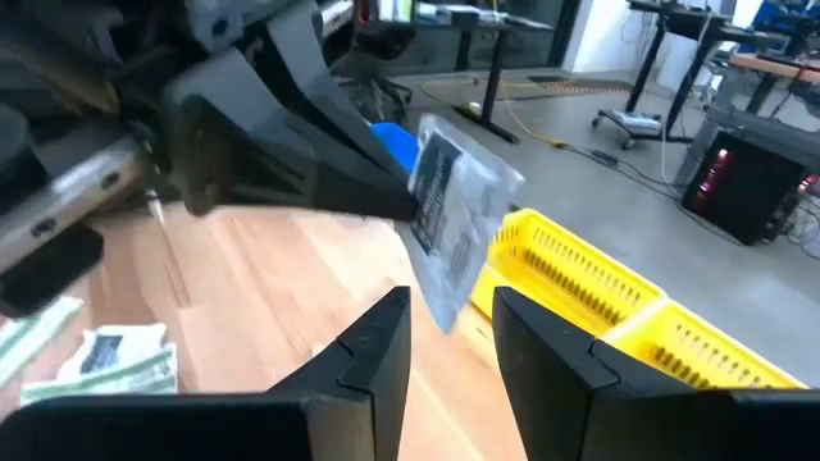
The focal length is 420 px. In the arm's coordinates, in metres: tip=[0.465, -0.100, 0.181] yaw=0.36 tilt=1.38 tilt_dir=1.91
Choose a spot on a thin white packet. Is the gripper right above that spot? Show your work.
Thin white packet: at (465, 183)
Where the gripper would land: (458, 301)
Gap right in the image ≈ 0.000 m
Gap up in the image ≈ 0.018 m
Image right, in the arm's axes = (cos(yaw), sin(yaw)) = (cos(0.36), sin(0.36)) = (0.936, 0.352)
Image up, in the arm's axes = (-sin(yaw), cos(yaw)) = (-0.352, 0.936)
Move = gap right * image right + gap up * image up = 0.000 * (0.936, 0.352) + 0.018 * (-0.352, 0.936) = (-0.006, 0.017) m
Target = tip + move = (0.465, -0.100) + (-0.006, 0.017) = (0.459, -0.083) m
Length of the move = sqrt((-0.006)^2 + 0.017^2) = 0.018 m
Lined up (within 0.02 m)? 0.018 < 0.02, so yes
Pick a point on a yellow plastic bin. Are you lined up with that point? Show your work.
Yellow plastic bin: at (545, 263)
Where the gripper would land: (458, 301)
Gap right in the image ≈ 0.131 m
Gap up in the image ≈ 0.257 m
Image right, in the arm's axes = (cos(yaw), sin(yaw)) = (cos(0.36), sin(0.36)) = (0.936, 0.352)
Image up, in the arm's axes = (-sin(yaw), cos(yaw)) = (-0.352, 0.936)
Move = gap right * image right + gap up * image up = 0.131 * (0.936, 0.352) + 0.257 * (-0.352, 0.936) = (0.032, 0.287) m
Target = tip + move = (0.465, -0.100) + (0.032, 0.287) = (0.497, 0.187) m
Length of the move = sqrt(0.032^2 + 0.287^2) = 0.289 m
Lined up (within 0.02 m)? 0.289 >= 0.02, so no
